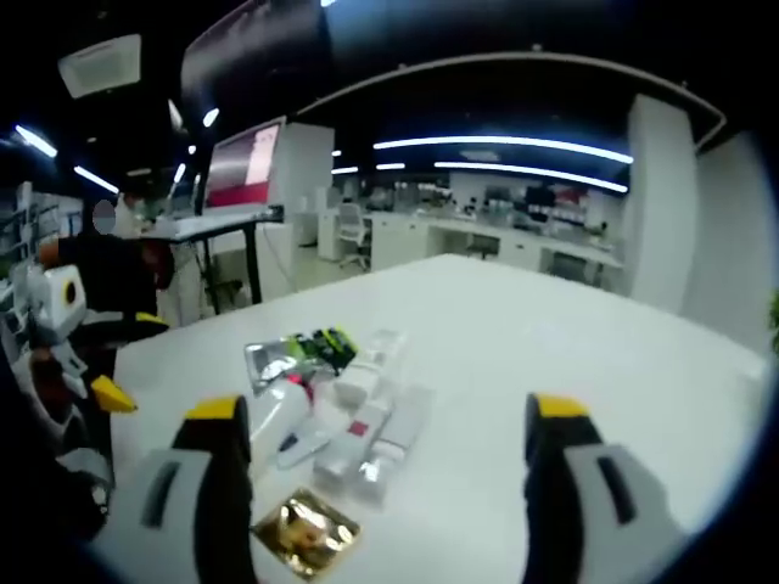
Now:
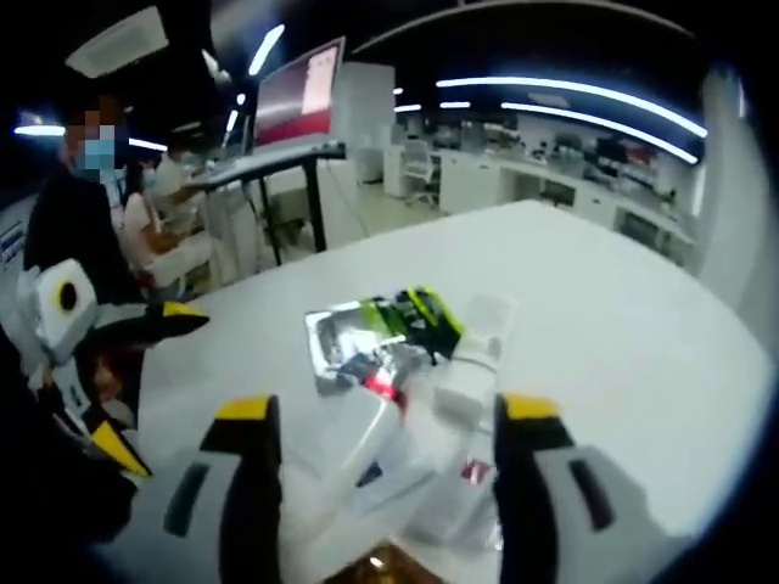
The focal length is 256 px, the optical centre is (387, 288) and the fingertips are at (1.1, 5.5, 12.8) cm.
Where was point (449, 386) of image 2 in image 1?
[342, 381]
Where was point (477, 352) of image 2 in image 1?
[366, 361]
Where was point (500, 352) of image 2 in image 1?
[385, 360]
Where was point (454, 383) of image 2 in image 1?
[346, 379]
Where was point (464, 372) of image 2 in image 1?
[355, 374]
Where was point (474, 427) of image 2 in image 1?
[359, 406]
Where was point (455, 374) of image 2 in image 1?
[348, 375]
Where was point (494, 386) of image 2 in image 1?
[378, 381]
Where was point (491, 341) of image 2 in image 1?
[376, 354]
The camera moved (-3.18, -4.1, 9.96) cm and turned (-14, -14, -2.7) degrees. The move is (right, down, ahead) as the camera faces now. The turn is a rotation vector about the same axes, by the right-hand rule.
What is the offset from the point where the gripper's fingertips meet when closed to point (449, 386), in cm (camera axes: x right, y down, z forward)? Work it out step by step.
Same point in image 1: (342, 381)
Lens distortion: small
Without the rotation = (342, 381) rotated by (14, 14, 2.7) degrees = (403, 313)
Shift in y = 313 - 386 = -73 px
Pixels from centre = 313 - 288 = 25 px
Depth = (focal length × move down - pixels from centre × move ahead) / shift = (256 × (-4.1) - 25 × 9.96) / (-73) = (-1049.6 - 249) / (-73) = -1298.6 / (-73) = 17.8 cm
Right of the camera ≈ 4.7 cm
Down from the camera ≈ 7.4 cm
From the fingertips = (right, down, depth) - fingertips = (4.7, 7.4, 17.8) - (1.1, 5.5, 12.8) = (3.6, 1.9, 5.0) cm
Would the fingertips close on that exact spot? no
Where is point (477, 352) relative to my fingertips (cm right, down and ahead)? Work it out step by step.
Same point in image 1: (366, 361)
Lens distortion: small
Without the rotation = (366, 361) rotated by (14, 14, 2.7) degrees = (427, 297)
Shift in y = 297 - 352 = -55 px
Pixels from centre = 297 - 288 = 9 px
Depth = (focal length × move down - pixels from centre × move ahead) / shift = (256 × (-4.1) - 9 × 9.96) / (-55) = (-1049.6 - 89.64) / (-55) = -1139.24 / (-55) = 20.7 cm
Right of the camera ≈ 7.9 cm
Down from the camera ≈ 5.6 cm
From the fingertips = (right, down, depth) - fingertips = (7.9, 5.6, 20.7) - (1.1, 5.5, 12.8) = (6.8, 0.1, 7.9) cm
Would the fingertips close on that exact spot? no
